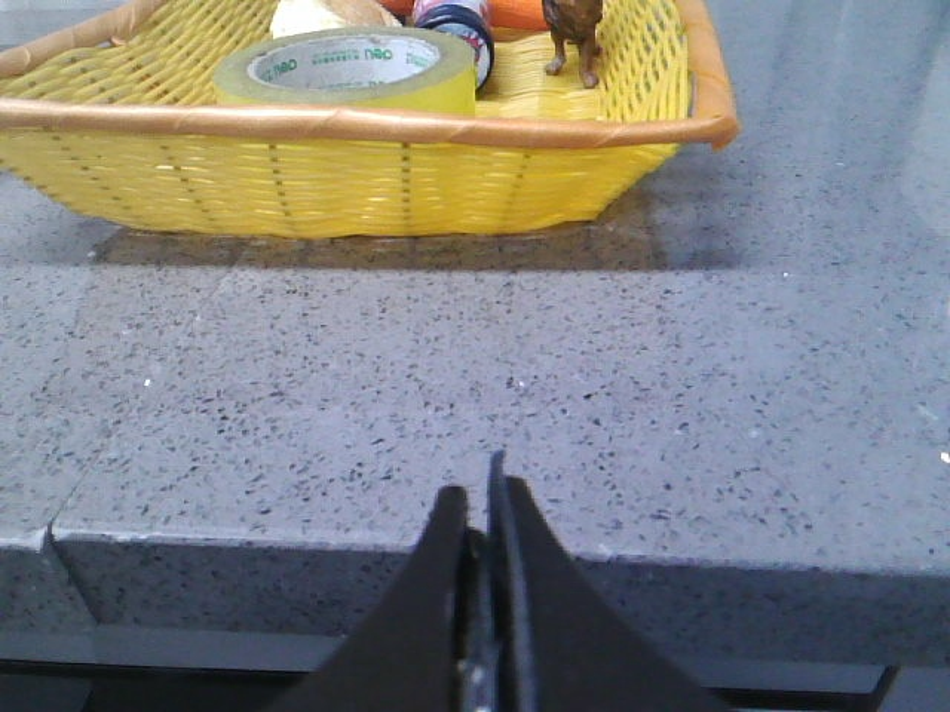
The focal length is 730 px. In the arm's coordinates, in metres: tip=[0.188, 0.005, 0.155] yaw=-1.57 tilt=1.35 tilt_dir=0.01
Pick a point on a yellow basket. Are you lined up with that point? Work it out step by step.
Yellow basket: pixel (370, 171)
Where the gripper would land if lowered straight down: (501, 710)
Offset right in the image ~ -0.040 m
Offset up in the image ~ 0.176 m
Image right, in the arm's axes = (cos(yaw), sin(yaw)) = (cos(-1.57), sin(-1.57)) = (0.001, -1.000)
Image up, in the arm's axes = (-sin(yaw), cos(yaw)) = (1.000, 0.001)
Move = offset right * image right + offset up * image up = -0.040 * (0.001, -1.000) + 0.176 * (1.000, 0.001) = (0.176, 0.040) m
Target = tip + move = (0.188, 0.005) + (0.176, 0.040) = (0.364, 0.045) m
Distance to move = sqrt(0.176**2 + 0.040**2) = 0.180 m
Lined up (within 0.02 m)? 0.180 >= 0.02, so no
